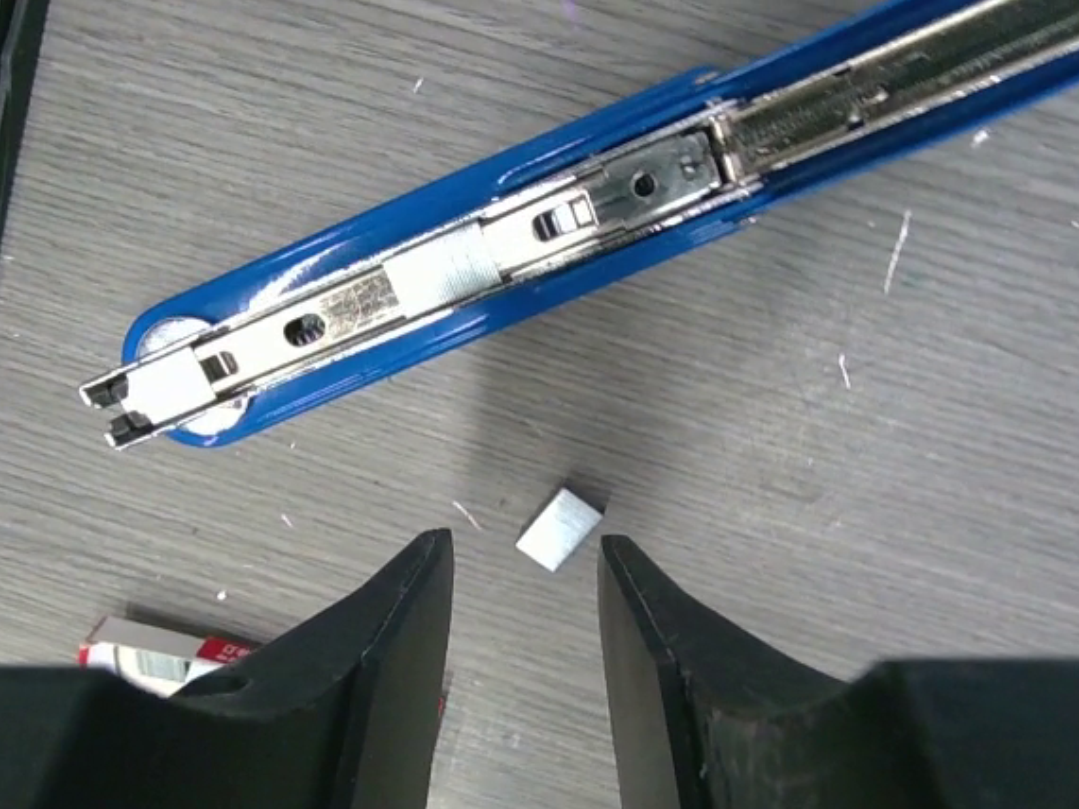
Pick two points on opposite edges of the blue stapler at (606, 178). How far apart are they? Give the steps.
True size ≈ 3.2 cm
Edge pixels: (581, 119), (645, 267)
Apparent size = sqrt((645 - 581)^2 + (267 - 119)^2) = 161 px
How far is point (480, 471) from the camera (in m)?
0.18
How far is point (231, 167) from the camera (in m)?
0.17
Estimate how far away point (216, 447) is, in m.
0.19
